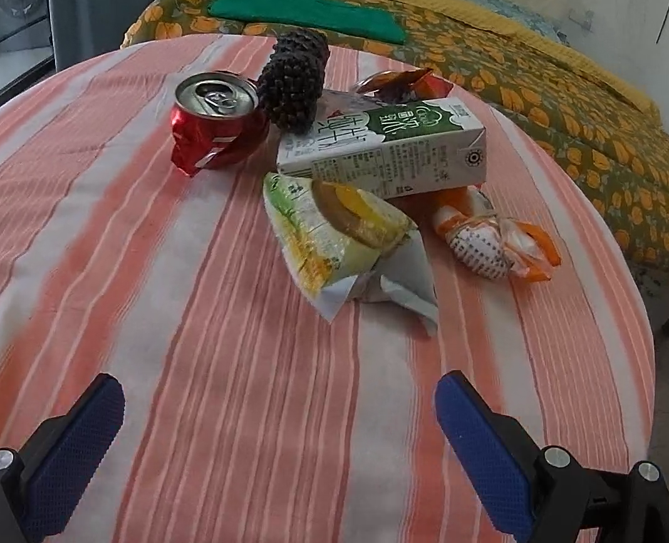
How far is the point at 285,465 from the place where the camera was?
0.14 m

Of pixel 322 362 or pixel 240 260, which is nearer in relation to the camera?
pixel 322 362

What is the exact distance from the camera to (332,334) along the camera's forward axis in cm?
18.6

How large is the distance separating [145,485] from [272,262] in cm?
13.1

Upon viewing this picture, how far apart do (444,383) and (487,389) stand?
0.301 feet

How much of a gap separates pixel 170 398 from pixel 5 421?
0.08 meters

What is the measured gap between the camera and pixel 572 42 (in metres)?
1.84

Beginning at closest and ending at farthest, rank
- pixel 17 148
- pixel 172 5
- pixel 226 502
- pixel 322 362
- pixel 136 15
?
1. pixel 226 502
2. pixel 322 362
3. pixel 17 148
4. pixel 172 5
5. pixel 136 15

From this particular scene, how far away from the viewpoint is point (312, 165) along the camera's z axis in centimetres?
20.3

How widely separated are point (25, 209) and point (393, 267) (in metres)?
0.23

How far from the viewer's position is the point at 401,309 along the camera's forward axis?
0.21 metres

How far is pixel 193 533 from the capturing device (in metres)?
0.11

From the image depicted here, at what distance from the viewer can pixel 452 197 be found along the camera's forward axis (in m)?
0.23

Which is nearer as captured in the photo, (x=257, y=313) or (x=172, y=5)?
(x=257, y=313)

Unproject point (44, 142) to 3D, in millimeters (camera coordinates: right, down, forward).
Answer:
(-233, -109, 236)

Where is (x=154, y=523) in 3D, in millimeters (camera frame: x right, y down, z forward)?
(-64, 96, 110)

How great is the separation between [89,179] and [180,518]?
0.720 feet

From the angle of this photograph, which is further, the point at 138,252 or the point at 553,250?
the point at 553,250

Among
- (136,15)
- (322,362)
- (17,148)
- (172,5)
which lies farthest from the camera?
(136,15)

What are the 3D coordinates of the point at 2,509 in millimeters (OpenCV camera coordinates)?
(-58, 44, 39)

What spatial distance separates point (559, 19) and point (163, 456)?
279.7 centimetres

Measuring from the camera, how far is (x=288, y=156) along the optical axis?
20.9cm

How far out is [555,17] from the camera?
5.723ft
